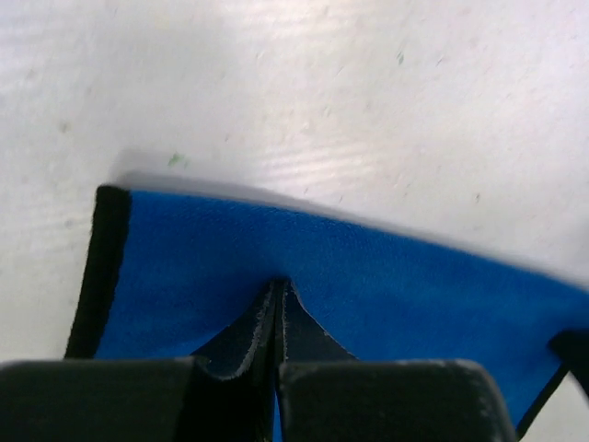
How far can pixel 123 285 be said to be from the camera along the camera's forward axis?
0.13 metres

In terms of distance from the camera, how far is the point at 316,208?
0.14m

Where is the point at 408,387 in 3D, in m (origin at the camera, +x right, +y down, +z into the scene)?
(0.010, 0.015, 0.032)

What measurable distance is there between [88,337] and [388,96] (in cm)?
14.4

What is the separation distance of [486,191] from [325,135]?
0.279 ft

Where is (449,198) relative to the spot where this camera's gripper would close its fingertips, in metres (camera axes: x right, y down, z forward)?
(0.074, -0.036, 0.010)

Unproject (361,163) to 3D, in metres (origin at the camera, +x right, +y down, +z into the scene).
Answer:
(0.023, -0.023, 0.139)

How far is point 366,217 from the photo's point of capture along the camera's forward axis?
15.0 centimetres

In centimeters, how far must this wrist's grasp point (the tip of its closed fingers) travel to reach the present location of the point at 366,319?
5.2

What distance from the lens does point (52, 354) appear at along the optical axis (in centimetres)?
13.5

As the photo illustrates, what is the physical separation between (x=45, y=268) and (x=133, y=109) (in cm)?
6.3

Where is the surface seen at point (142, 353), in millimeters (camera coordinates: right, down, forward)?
(-64, 52, 144)

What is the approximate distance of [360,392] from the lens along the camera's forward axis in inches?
1.25

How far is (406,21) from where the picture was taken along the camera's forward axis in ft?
0.40

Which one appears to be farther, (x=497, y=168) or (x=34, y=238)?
(x=497, y=168)

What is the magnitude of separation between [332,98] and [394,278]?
0.285 feet

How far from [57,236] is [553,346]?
0.898ft

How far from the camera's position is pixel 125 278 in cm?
12.9

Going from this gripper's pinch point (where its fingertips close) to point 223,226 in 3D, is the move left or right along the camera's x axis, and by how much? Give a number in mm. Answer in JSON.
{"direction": "left", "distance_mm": 20}

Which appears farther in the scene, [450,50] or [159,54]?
[450,50]

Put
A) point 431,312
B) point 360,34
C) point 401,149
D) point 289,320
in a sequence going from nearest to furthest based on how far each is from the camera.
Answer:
point 289,320
point 360,34
point 401,149
point 431,312

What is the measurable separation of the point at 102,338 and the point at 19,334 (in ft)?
0.09

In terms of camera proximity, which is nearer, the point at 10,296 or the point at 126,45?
the point at 126,45

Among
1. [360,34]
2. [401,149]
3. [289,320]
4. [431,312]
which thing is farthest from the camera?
[431,312]

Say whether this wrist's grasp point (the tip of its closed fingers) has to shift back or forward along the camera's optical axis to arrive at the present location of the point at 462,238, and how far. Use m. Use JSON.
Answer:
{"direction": "forward", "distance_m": 0.023}

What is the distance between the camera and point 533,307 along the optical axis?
207mm

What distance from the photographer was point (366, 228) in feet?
0.49
